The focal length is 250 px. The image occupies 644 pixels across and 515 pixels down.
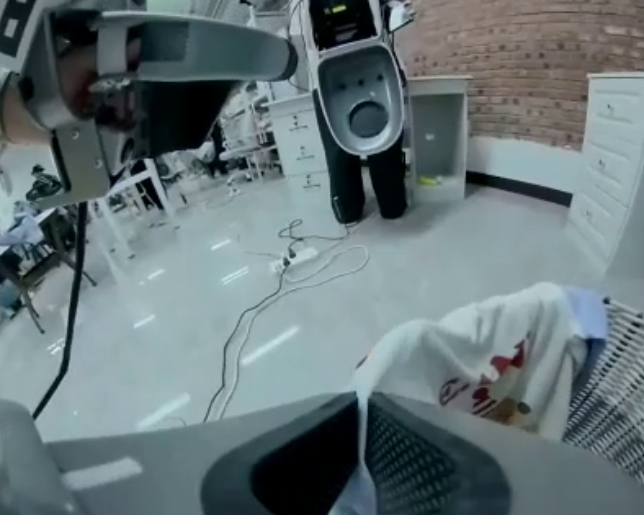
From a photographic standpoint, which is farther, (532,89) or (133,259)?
(133,259)

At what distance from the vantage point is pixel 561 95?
88.5 cm

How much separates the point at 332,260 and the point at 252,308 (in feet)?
1.31

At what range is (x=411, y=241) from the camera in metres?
1.11

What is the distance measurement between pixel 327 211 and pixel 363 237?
1.598ft

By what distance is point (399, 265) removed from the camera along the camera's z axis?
96.3 centimetres

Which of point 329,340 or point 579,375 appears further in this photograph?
point 329,340

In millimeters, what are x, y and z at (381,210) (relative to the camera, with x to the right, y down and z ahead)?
(330, -270, 1353)

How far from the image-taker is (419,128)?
4.620ft

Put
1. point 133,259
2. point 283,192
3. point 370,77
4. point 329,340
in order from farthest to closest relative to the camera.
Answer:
point 283,192, point 133,259, point 370,77, point 329,340

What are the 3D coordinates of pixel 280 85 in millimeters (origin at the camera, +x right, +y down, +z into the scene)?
(-486, -1821, 2391)

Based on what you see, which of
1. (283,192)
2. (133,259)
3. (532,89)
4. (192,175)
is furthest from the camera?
(192,175)

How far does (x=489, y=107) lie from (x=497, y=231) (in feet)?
3.26

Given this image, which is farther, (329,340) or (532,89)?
(532,89)

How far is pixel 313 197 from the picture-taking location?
5.489 ft

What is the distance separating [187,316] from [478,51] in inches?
89.37

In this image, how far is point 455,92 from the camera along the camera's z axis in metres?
1.09

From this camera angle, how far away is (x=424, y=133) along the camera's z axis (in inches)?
55.92

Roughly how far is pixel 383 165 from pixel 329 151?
0.28 meters

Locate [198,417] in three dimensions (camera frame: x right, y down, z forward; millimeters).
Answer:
(-353, 431, 586)

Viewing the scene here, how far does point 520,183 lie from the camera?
131.8 centimetres

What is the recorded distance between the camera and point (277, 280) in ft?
3.52

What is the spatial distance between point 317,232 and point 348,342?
80.2cm
